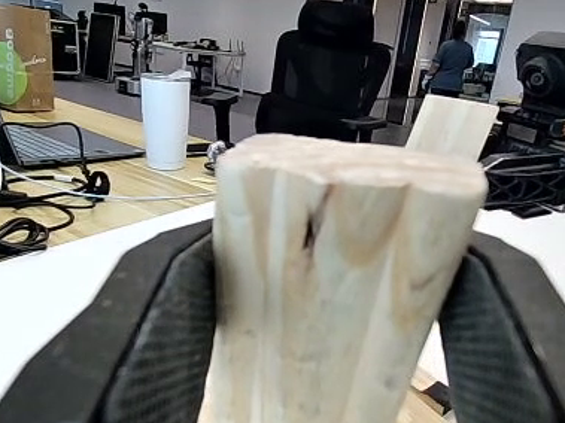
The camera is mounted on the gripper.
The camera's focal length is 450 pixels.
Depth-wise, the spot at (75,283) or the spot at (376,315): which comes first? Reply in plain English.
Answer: It's the spot at (376,315).
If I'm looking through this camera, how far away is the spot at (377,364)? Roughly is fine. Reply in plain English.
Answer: Its depth is about 82 millimeters.
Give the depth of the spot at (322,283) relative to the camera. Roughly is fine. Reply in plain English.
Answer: Maybe 75 millimeters.
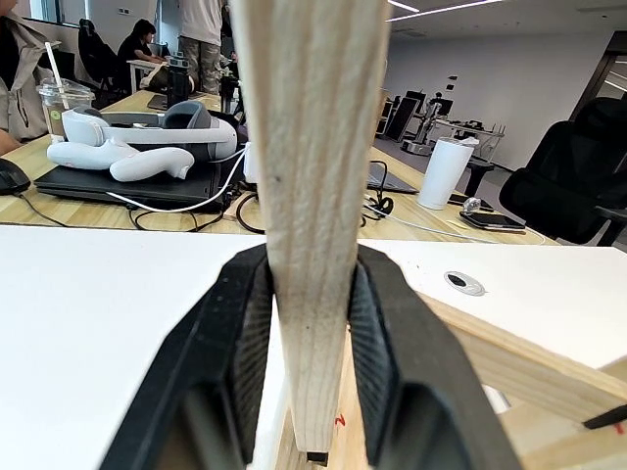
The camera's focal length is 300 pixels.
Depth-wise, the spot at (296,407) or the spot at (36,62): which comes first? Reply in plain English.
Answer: It's the spot at (296,407).
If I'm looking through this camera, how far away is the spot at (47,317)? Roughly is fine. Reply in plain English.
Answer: Its depth is about 251 millimeters.
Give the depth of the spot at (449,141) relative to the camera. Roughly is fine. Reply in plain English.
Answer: Maybe 716 millimeters.
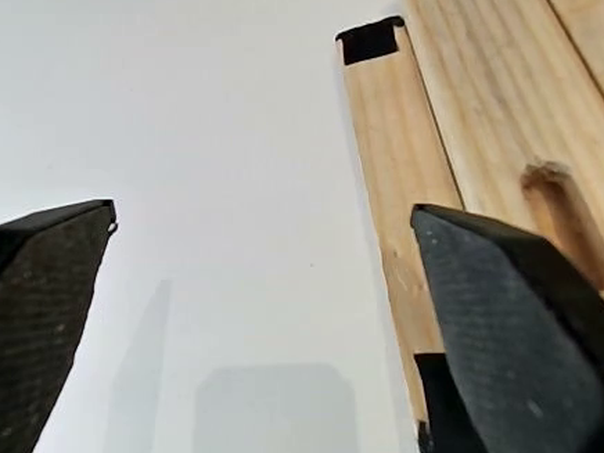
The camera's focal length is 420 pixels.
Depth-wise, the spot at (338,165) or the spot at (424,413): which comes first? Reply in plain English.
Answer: It's the spot at (424,413).
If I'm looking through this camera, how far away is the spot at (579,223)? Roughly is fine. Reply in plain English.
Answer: Its depth is about 100 millimeters.
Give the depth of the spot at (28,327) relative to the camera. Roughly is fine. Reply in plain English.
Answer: Maybe 64 millimeters.
